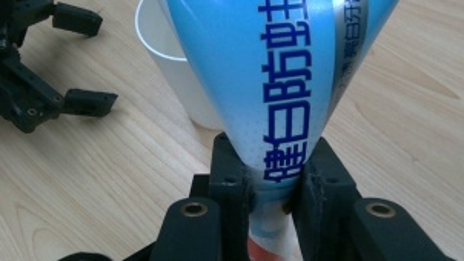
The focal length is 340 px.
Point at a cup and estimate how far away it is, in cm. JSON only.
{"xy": [157, 37], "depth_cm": 21.5}
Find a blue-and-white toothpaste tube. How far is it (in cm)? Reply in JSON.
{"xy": [277, 14], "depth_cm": 5.9}
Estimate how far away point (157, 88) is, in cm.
29.2
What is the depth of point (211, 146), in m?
0.260
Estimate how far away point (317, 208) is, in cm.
7.6
